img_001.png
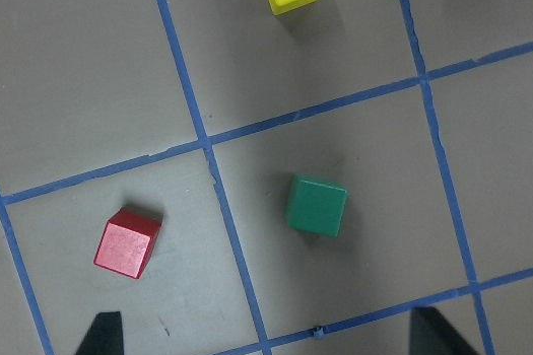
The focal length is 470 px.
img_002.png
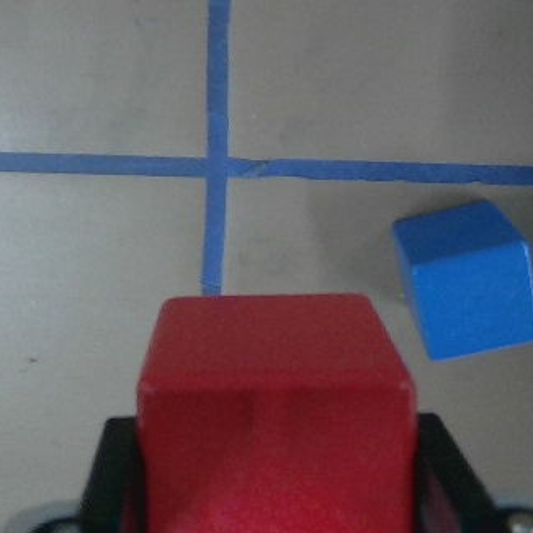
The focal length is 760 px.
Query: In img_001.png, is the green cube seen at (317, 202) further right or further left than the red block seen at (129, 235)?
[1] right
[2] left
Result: 1
